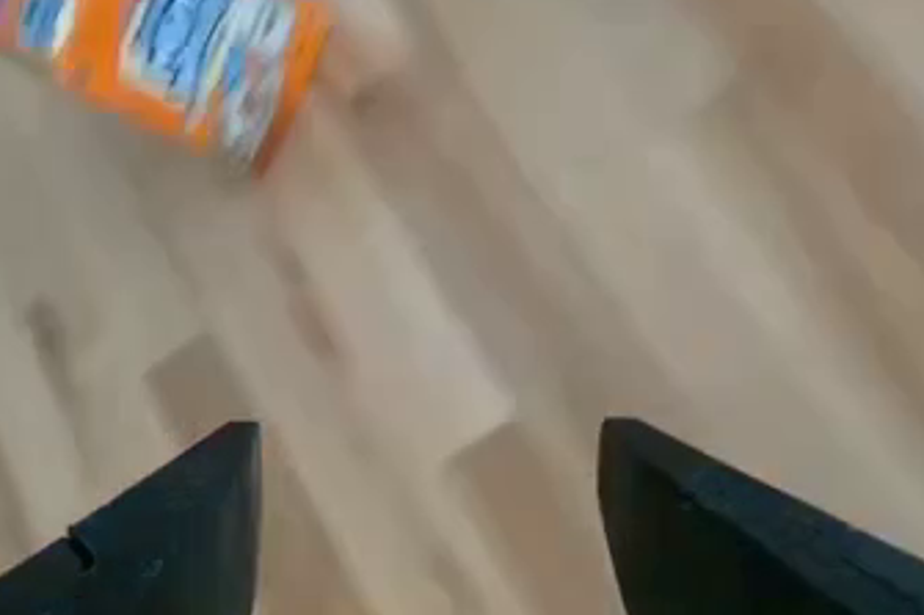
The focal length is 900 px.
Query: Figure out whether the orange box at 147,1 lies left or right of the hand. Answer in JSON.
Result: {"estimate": "left"}
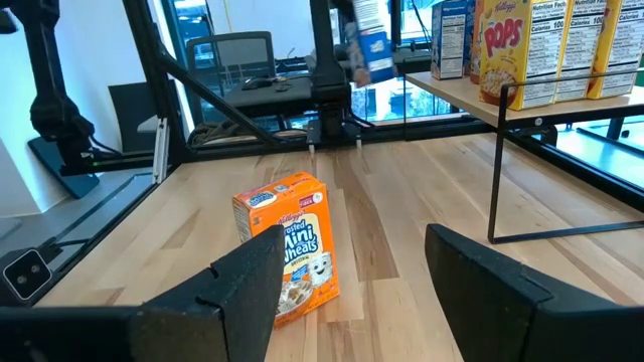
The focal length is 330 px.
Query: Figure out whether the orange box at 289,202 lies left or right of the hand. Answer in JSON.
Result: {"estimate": "left"}
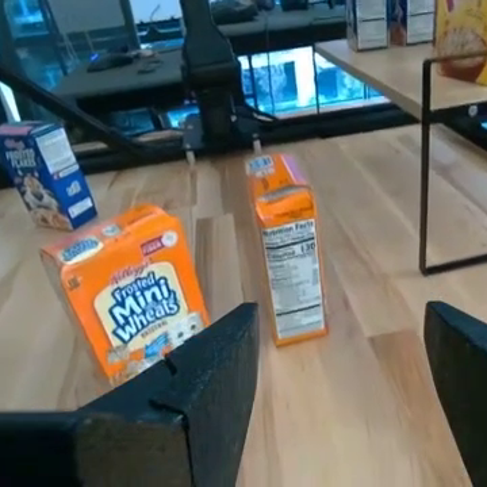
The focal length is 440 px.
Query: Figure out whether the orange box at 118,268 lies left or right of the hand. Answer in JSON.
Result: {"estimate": "left"}
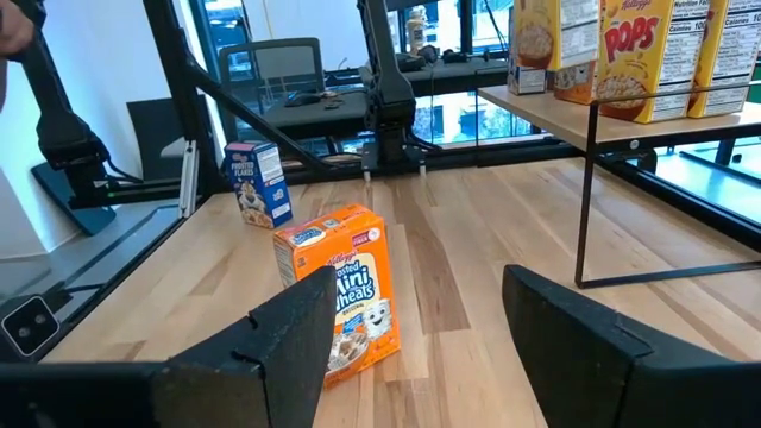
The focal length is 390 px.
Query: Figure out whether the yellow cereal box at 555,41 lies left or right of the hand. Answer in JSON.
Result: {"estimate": "right"}
